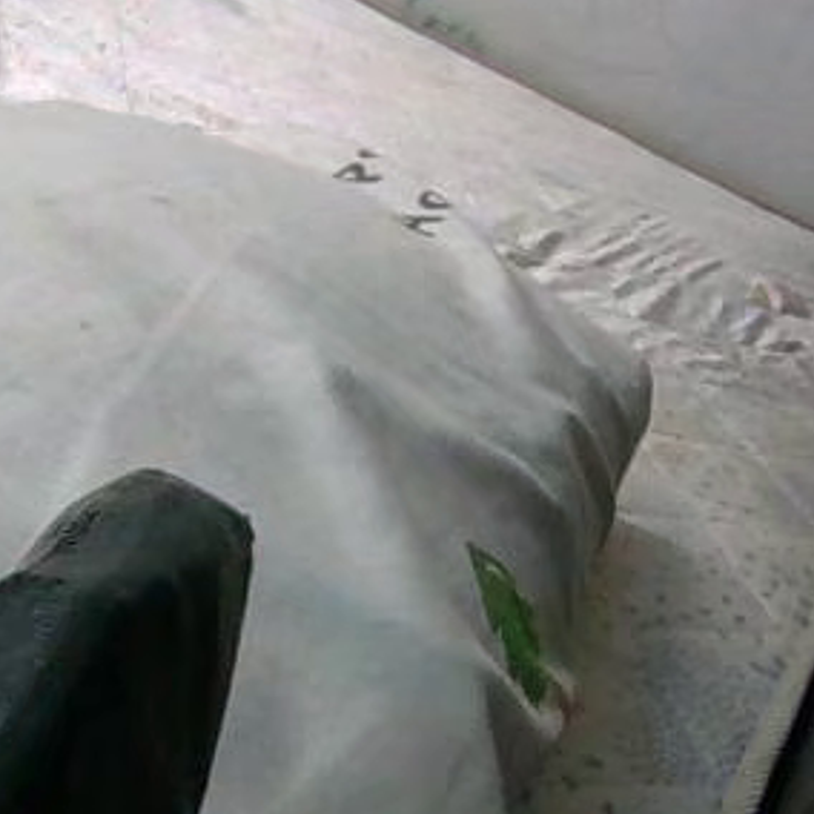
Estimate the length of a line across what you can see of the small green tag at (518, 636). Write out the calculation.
Physical size ≈ 4.1 cm
Endpoints: (483, 552), (543, 694)
Apparent size = √((543 − 483)² + (694 − 552)²) = 154 px
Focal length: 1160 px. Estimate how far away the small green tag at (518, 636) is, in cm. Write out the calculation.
Distance = focal length × physical size ÷ apparent size = 1160 × 4.1 ÷ 154 = 30.9 cm
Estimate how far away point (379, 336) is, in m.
0.352
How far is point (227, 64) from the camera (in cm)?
102.3
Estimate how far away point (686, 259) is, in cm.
105.8
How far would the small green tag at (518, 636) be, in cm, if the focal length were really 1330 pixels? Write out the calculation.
Distance = focal length × physical size ÷ apparent size = 1330 × 4.1 ÷ 154 = 35.4 cm
